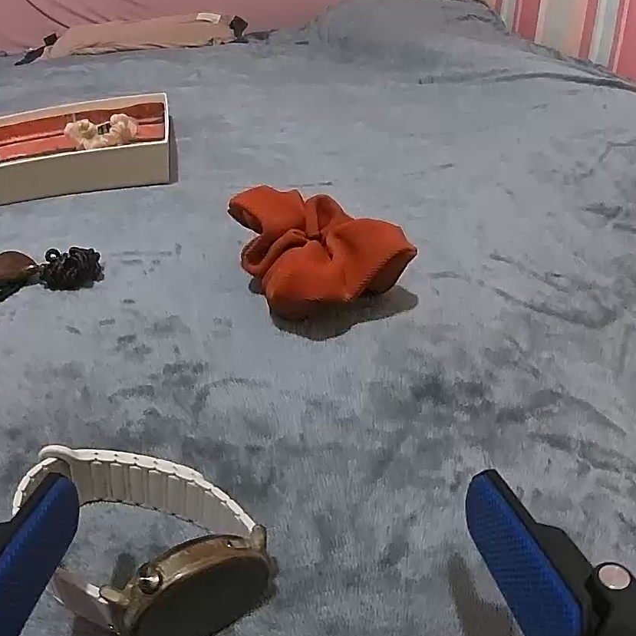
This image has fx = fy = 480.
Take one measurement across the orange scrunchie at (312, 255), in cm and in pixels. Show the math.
Physical size ~ 7.3 cm
Edges: (241, 263), (379, 220)
Size in the image = sqrt((379 - 241)**2 + (263 - 220)**2) = 145 px
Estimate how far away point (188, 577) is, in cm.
10.3
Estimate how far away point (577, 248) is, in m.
0.29
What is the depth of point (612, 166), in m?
0.36
